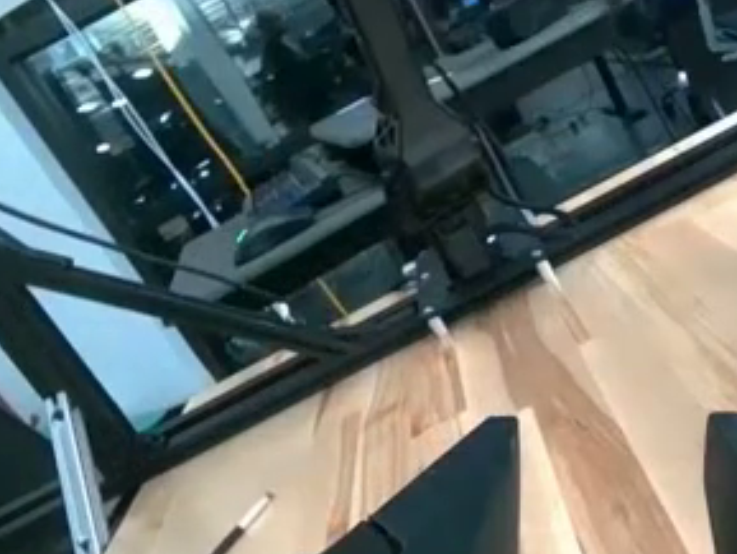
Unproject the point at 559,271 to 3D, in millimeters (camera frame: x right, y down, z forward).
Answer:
(171, -5, 723)

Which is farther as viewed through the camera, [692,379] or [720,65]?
[720,65]

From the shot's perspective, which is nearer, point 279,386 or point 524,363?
point 524,363

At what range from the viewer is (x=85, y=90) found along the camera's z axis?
3998 millimetres

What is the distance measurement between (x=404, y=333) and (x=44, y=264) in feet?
1.000

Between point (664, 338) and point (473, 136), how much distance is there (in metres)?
0.271

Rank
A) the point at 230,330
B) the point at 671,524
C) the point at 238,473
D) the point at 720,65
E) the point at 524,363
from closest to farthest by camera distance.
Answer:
the point at 671,524 → the point at 524,363 → the point at 238,473 → the point at 230,330 → the point at 720,65

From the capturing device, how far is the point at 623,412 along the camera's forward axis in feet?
1.515

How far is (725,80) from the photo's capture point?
126.43 inches

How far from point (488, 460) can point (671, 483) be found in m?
0.330

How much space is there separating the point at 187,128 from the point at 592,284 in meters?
3.610

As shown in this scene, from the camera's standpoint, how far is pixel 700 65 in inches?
129.30

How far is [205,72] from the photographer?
13.284 ft

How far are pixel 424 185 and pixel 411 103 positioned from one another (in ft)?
0.221

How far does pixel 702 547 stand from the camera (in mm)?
330

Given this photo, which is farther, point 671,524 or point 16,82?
point 16,82

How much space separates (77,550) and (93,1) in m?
3.650

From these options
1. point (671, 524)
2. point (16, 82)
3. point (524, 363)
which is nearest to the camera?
point (671, 524)

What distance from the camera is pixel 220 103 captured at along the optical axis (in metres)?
4.082

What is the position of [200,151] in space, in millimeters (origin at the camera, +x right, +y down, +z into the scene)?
(-741, -574, 4100)

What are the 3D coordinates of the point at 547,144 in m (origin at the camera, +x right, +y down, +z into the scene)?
(0.922, -0.683, 4.187)

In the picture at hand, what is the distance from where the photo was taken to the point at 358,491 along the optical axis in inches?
22.14

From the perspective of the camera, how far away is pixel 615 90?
380.4 cm
